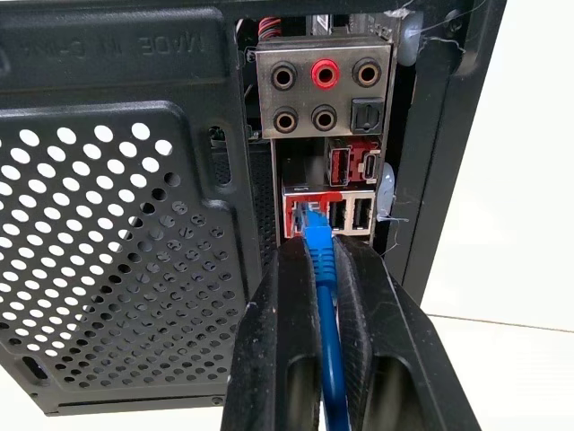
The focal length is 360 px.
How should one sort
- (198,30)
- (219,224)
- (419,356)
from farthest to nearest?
(219,224)
(198,30)
(419,356)

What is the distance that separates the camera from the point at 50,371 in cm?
16.3

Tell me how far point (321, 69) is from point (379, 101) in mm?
20

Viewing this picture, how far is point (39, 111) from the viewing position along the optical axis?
0.10 m

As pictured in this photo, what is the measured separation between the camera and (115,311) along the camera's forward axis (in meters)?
0.14

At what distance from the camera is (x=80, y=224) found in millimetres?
122

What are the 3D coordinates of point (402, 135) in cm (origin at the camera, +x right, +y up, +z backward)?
(4.0, 2.7, -11.7)

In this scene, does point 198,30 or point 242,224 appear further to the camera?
point 242,224

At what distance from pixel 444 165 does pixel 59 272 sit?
0.476ft

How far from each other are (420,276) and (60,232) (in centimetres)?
13.5

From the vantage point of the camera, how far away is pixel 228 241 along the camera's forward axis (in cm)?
12.8

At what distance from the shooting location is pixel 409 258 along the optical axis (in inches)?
5.35

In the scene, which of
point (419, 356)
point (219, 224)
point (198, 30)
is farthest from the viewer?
point (219, 224)

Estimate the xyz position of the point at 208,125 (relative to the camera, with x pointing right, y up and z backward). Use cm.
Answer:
(-2.2, 2.7, -10.5)

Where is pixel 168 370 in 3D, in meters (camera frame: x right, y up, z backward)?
(-0.054, -0.073, -0.165)

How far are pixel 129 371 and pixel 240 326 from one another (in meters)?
0.13

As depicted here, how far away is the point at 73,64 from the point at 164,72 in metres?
0.02

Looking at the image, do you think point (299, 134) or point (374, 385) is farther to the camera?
point (299, 134)

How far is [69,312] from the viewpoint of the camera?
0.15 metres

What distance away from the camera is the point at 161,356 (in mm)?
160

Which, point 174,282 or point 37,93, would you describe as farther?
point 174,282

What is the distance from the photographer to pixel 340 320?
7.9cm

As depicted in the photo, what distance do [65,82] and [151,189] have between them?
0.123 feet
